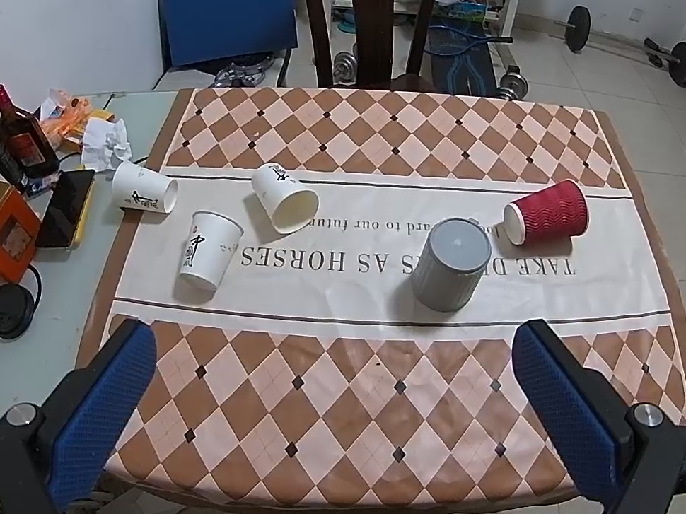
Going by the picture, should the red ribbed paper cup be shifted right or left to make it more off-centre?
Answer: right
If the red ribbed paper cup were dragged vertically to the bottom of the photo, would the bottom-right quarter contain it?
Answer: yes
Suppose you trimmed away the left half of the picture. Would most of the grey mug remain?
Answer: yes
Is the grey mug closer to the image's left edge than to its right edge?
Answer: no
